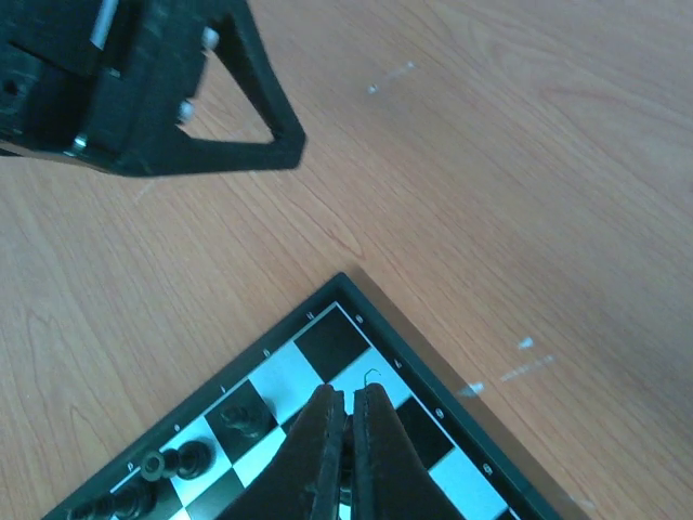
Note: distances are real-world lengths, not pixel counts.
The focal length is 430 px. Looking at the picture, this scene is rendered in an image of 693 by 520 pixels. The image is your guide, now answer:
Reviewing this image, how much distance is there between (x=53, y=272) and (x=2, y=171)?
12.9 centimetres

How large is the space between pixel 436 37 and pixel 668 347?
257 mm

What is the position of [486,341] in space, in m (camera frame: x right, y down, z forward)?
(0.076, 0.045, 0.231)

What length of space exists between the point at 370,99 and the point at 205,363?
0.216 meters

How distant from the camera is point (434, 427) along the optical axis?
205 mm

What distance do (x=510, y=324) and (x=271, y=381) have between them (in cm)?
13.4

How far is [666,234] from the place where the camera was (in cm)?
23.2

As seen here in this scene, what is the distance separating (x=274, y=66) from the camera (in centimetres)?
34.4

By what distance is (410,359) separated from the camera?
0.221 meters

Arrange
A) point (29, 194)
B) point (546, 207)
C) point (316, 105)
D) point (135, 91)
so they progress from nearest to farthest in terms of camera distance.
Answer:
point (135, 91)
point (546, 207)
point (316, 105)
point (29, 194)

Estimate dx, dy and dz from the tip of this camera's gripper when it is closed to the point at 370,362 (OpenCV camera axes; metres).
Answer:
(0.011, 0.020, 0.128)

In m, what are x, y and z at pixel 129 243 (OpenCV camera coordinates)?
(-0.158, -0.012, 0.306)

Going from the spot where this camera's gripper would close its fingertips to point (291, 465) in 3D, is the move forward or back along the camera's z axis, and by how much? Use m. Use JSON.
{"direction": "back", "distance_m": 0.038}

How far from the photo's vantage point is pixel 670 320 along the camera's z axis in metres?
0.216

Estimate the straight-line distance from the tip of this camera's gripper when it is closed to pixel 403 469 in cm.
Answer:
3.9

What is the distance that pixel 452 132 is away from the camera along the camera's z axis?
0.286m

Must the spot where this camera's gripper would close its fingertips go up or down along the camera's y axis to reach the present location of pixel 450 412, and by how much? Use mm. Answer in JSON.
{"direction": "down", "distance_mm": 41}

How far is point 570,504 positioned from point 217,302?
22.1cm

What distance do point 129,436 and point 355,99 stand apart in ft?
0.887

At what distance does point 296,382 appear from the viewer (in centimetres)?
22.7

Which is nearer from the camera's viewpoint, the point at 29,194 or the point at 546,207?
the point at 546,207

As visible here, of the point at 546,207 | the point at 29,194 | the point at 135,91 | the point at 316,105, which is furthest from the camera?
the point at 29,194

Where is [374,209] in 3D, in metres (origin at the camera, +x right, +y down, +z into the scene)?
(0.018, -0.032, 0.276)

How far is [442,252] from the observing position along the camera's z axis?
25.6 centimetres

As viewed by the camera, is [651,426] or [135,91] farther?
[651,426]

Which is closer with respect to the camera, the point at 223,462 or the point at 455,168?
the point at 223,462

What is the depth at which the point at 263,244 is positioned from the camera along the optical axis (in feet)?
0.929
